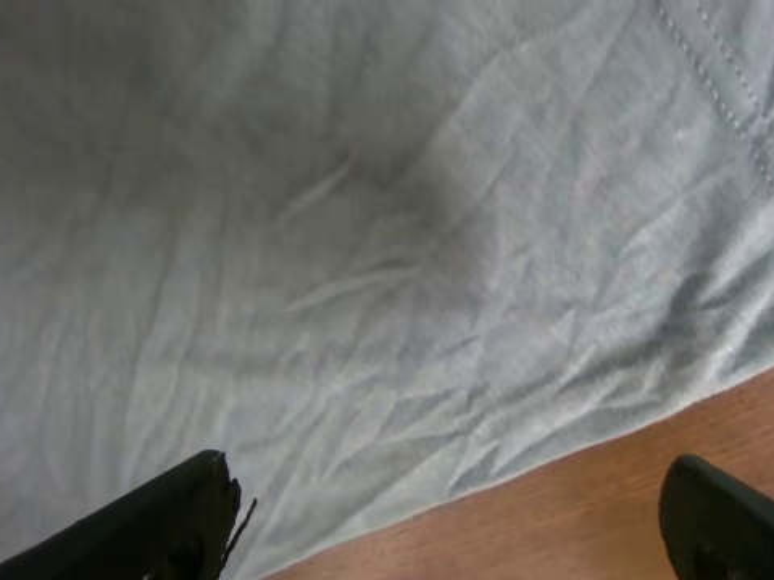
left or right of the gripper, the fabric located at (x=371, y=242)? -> Left.
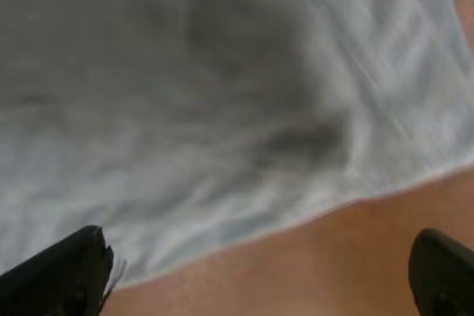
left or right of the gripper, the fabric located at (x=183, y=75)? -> Left.
